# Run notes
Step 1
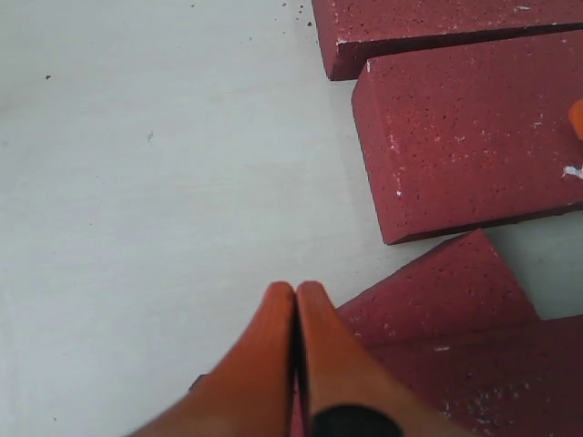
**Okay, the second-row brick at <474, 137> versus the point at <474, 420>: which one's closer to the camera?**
the point at <474, 420>

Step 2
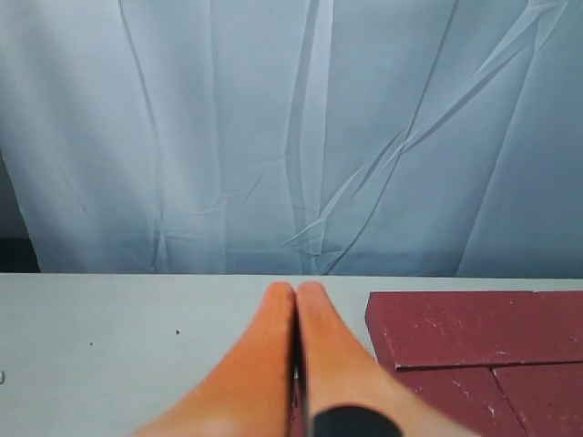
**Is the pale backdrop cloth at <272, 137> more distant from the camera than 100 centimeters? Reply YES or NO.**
NO

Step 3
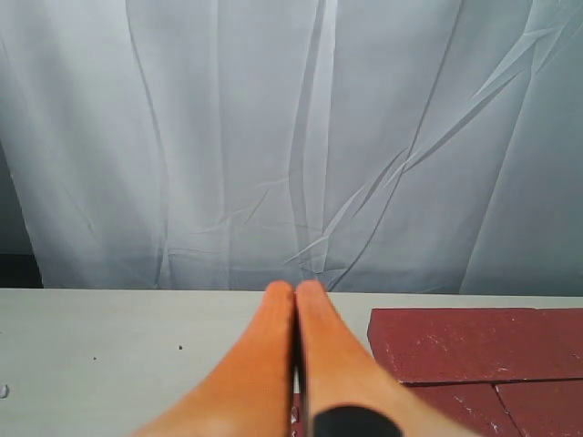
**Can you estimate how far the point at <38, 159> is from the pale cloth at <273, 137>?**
33.6 centimeters

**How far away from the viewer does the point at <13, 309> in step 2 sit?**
59.0 centimeters

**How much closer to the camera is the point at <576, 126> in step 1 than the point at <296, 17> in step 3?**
28.3 centimeters

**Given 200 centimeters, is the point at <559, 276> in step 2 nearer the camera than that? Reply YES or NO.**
YES

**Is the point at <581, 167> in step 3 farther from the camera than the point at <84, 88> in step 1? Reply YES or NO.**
YES

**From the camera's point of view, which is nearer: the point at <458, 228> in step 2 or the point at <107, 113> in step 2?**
the point at <107, 113> in step 2

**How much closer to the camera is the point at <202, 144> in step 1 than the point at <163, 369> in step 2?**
21.9 centimeters

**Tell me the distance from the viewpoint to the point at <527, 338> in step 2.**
56.8 centimeters

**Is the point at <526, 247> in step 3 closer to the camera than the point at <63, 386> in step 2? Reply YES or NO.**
NO

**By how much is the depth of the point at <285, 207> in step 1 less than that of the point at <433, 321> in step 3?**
29.7 centimeters

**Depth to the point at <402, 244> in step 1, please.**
30.9 centimeters

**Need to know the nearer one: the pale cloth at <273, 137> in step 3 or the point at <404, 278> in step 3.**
the pale cloth at <273, 137> in step 3

